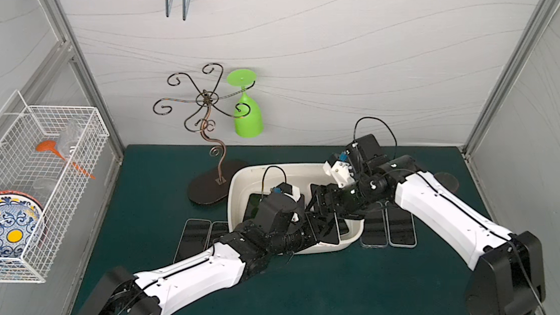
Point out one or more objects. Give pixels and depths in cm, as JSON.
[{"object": "phone in white case", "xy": [376, 236], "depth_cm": 101.3}, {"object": "green plastic goblet", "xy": [249, 120], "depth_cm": 101.2}, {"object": "white wire basket", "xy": [2, 212], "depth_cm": 63.1}, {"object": "colourful patterned plate", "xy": [2, 225], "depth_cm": 63.4}, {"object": "black wire cup stand", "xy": [210, 97], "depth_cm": 91.7}]
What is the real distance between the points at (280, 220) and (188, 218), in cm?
47.3
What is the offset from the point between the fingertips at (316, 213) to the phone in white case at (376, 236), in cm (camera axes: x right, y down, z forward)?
17.8, 7.5, 14.0
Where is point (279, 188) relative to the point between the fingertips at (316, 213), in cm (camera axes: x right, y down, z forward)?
-8.9, -6.0, -7.7
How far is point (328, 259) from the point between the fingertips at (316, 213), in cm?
17.9
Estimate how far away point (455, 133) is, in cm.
123.9
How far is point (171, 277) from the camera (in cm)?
50.8
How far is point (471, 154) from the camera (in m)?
1.260
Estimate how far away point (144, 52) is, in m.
1.002
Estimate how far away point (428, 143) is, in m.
1.244
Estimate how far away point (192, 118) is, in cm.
85.7
